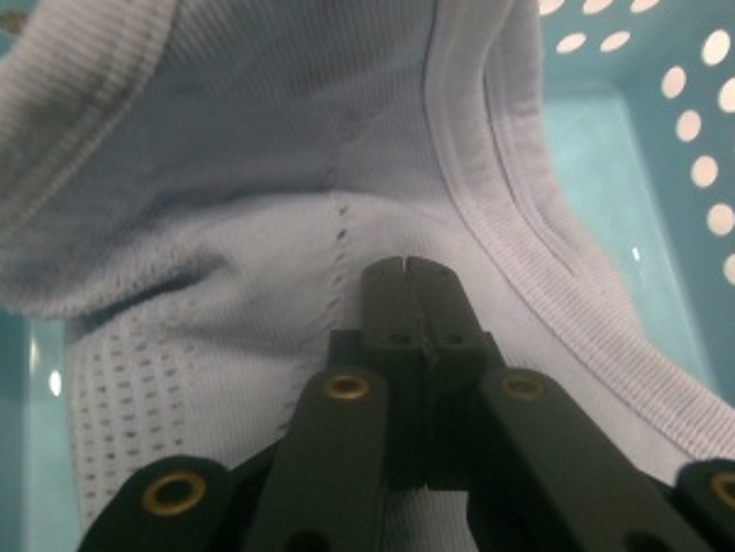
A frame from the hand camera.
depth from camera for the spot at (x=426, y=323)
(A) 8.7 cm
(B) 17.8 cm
A
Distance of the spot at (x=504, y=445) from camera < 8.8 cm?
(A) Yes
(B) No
A
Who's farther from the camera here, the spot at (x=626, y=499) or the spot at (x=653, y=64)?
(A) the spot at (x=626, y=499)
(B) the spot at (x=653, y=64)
B
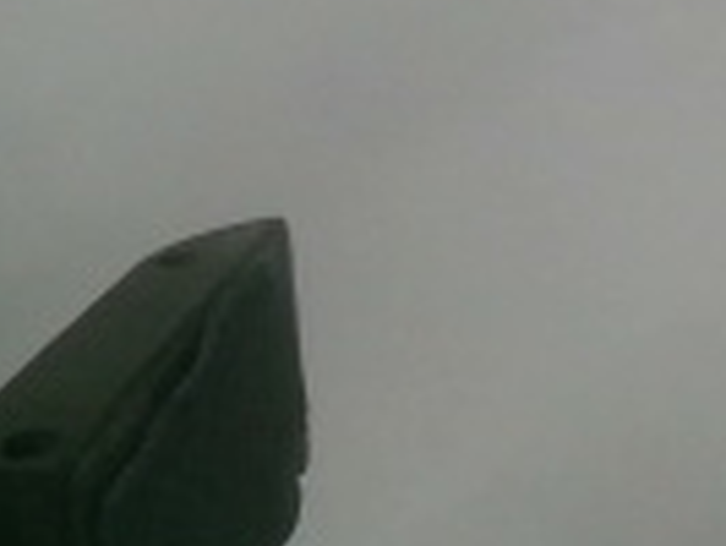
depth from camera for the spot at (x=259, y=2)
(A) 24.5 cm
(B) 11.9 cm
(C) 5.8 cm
A
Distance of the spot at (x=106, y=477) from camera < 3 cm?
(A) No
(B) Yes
A
